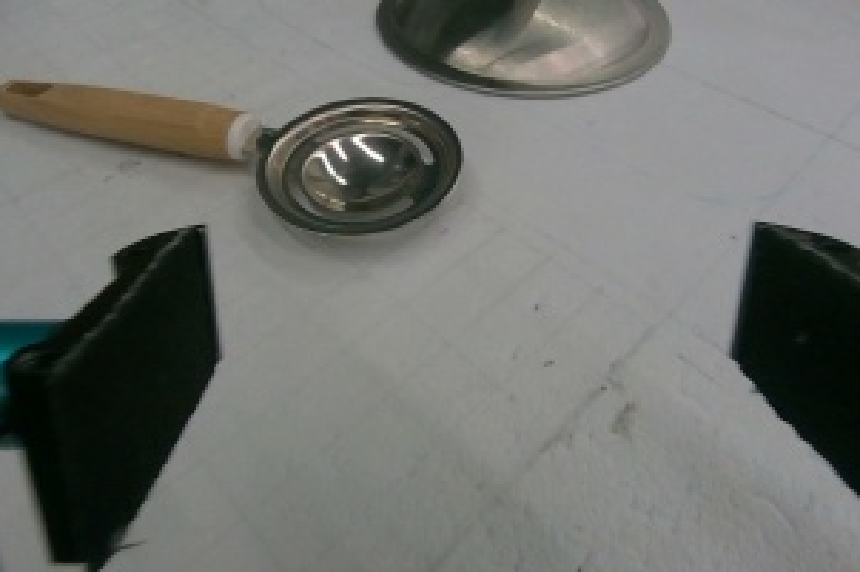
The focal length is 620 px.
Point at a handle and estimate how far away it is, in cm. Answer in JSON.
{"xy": [172, 123], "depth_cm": 22.9}
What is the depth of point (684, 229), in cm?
20.7
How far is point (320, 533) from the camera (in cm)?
14.2
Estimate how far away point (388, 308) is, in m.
0.187
